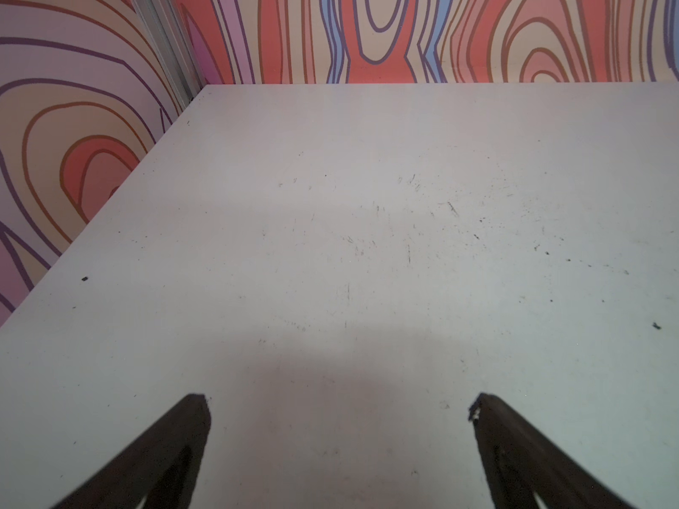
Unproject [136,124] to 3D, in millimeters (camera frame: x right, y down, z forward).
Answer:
(-247, -148, 341)

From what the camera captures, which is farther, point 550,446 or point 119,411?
point 119,411

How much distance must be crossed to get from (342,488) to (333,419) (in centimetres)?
2.6

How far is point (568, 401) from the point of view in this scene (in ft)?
0.47

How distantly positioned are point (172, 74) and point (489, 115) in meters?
0.41

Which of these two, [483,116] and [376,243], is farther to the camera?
[483,116]

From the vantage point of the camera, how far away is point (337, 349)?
0.17m

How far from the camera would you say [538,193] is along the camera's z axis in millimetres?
231

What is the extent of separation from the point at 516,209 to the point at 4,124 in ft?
1.36

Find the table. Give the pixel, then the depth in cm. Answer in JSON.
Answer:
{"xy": [370, 221], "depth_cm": 22.5}

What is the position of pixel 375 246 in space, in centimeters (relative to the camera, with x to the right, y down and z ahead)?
(2.6, -0.6, 20.9)

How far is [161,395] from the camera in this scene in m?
0.16

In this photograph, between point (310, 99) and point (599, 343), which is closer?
point (599, 343)

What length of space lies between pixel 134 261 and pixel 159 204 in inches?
2.35

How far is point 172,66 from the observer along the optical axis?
38.6 centimetres

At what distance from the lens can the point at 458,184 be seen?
0.799 ft

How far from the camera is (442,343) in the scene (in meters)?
0.17

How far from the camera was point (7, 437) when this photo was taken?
150mm
